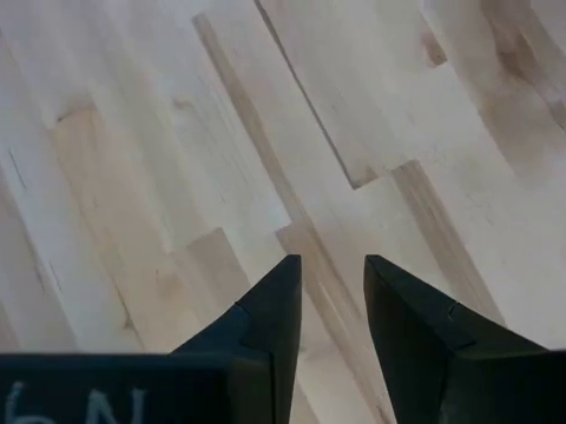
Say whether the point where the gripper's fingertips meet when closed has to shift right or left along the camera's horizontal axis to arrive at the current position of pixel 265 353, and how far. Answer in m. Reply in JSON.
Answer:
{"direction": "left", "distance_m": 0.019}

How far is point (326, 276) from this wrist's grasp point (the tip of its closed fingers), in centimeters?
13.7

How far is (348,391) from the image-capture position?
0.24m

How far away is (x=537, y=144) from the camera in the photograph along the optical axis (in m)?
0.22

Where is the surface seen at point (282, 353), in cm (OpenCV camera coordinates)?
(0.0, 2.3, 6.4)

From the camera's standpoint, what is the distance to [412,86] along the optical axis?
233mm

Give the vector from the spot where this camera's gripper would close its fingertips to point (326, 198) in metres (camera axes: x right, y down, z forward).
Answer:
(0.011, -0.027, 0.135)

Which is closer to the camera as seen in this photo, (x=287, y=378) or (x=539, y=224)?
(x=287, y=378)

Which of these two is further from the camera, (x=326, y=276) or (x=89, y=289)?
(x=89, y=289)

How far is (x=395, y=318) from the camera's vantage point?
0.271ft

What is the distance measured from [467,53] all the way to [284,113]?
118 mm

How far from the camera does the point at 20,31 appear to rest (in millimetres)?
292

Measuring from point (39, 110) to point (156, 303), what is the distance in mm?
165

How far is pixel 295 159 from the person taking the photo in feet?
0.81

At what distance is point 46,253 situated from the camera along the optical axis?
0.29m

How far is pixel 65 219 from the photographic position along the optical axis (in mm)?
283

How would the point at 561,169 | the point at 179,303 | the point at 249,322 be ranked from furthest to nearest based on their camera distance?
the point at 179,303 > the point at 561,169 > the point at 249,322

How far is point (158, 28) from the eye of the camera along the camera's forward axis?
0.882 feet

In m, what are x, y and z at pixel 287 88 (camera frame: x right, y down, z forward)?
(0.003, -0.080, 0.249)

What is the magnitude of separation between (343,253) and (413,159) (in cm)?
7.2

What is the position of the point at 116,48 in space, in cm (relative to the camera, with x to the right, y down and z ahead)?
(-11.7, -11.5, 27.6)

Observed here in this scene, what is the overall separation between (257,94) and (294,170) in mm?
56

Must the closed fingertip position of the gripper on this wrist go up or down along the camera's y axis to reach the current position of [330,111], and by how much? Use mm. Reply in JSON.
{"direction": "up", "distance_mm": 82}

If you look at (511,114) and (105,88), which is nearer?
(511,114)

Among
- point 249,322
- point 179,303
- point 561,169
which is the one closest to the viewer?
point 249,322

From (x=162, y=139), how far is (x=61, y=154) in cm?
7.8

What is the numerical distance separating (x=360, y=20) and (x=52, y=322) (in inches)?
11.68
